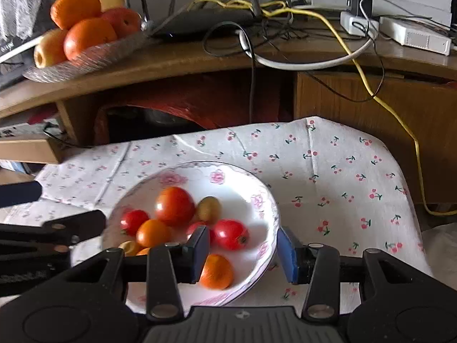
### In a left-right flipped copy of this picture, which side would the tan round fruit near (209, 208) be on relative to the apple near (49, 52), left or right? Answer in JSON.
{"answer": "left"}

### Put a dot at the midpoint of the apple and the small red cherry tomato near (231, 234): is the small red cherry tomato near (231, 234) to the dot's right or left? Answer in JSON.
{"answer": "right"}

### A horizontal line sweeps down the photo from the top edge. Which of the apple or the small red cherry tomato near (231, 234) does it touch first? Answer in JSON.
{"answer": "the apple"}

